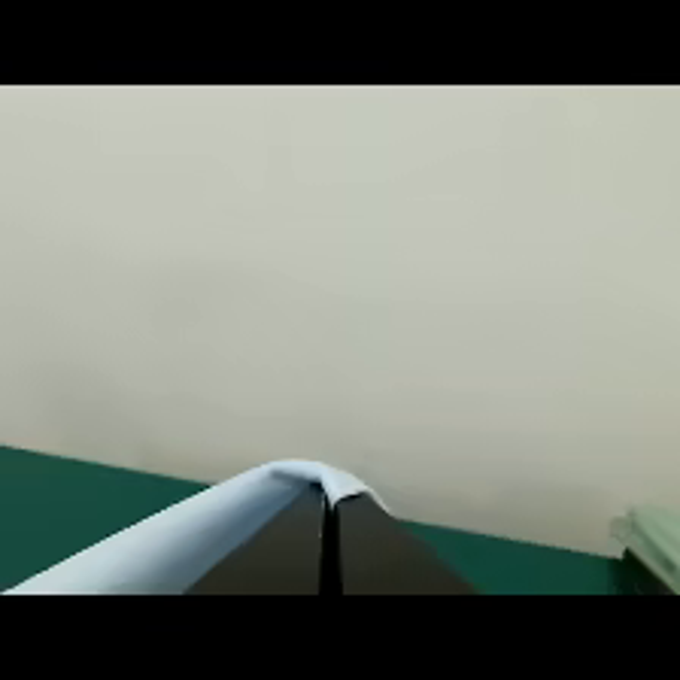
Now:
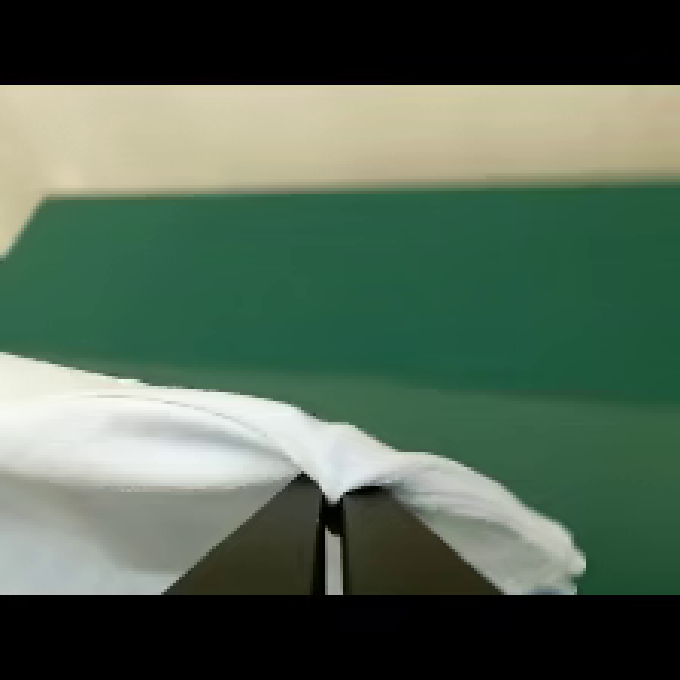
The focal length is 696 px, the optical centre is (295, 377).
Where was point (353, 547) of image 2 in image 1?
on the gripper
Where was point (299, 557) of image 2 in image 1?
on the gripper
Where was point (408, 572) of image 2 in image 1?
on the gripper
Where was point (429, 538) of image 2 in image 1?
on the gripper
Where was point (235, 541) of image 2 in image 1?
on the gripper
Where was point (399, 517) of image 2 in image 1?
on the gripper
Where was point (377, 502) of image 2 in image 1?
on the gripper
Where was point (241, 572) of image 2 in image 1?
on the gripper
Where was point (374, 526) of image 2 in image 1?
on the gripper
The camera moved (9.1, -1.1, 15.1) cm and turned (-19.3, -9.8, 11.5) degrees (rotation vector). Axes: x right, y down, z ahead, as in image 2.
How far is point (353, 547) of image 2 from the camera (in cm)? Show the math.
Same point in image 1: it moves with the camera, so can't triangulate
Estimated depth ≈ 12.0 cm
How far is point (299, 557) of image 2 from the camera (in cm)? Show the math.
Same point in image 1: it moves with the camera, so can't triangulate
Estimated depth ≈ 11.7 cm
